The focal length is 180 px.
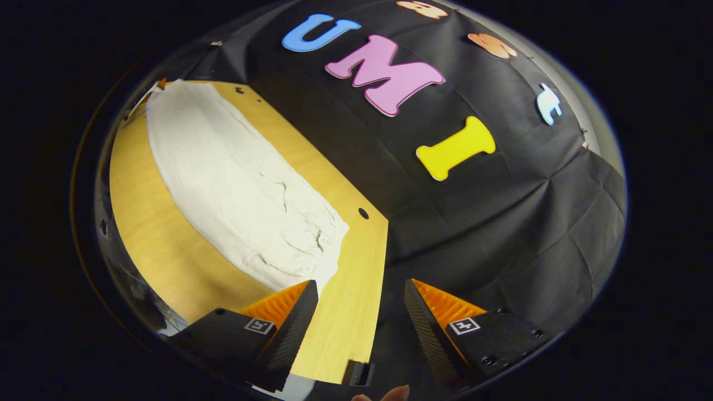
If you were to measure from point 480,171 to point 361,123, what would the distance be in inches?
21.84

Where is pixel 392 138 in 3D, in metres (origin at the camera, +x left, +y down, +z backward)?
(-0.139, -0.301, -0.654)

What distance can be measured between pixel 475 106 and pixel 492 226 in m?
0.643

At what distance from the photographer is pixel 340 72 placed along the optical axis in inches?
20.13

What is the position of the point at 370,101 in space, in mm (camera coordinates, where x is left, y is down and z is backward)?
(-47, -455, -578)

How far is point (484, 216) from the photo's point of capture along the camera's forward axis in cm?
73.7

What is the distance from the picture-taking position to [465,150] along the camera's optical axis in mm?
596

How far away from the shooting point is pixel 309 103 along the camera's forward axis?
61.9 centimetres

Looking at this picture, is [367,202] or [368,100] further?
[367,202]

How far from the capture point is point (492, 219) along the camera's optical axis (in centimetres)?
72.5

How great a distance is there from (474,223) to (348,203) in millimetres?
653

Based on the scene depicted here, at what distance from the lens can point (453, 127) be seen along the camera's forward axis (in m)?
0.562

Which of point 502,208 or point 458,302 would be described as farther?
point 502,208

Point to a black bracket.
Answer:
[356,371]

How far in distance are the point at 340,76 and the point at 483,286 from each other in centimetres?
120.4

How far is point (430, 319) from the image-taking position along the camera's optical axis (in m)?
0.075

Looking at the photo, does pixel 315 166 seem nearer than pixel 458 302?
No

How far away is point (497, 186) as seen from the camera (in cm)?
63.3

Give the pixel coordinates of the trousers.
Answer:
(233, 183)
